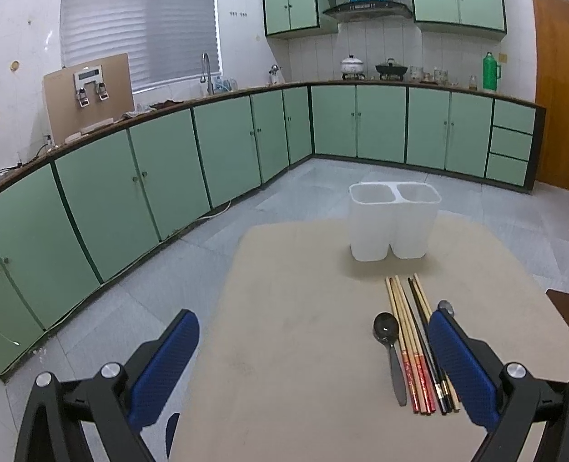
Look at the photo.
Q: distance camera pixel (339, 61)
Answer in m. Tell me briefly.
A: That's 2.58m.
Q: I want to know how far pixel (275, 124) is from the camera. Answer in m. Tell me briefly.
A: It's roughly 2.13m from the lens.
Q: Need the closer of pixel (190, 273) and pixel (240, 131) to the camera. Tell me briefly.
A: That would be pixel (190, 273).
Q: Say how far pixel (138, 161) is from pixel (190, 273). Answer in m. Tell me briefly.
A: They're about 0.65m apart.
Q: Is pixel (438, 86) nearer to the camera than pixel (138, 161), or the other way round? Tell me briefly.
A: It looks like pixel (138, 161) is nearer.
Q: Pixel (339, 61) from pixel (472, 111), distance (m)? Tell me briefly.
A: roughly 1.54m
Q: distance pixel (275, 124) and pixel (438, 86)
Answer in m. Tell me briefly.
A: I get 1.35m.
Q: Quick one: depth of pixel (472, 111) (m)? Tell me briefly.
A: It's 1.67m away.
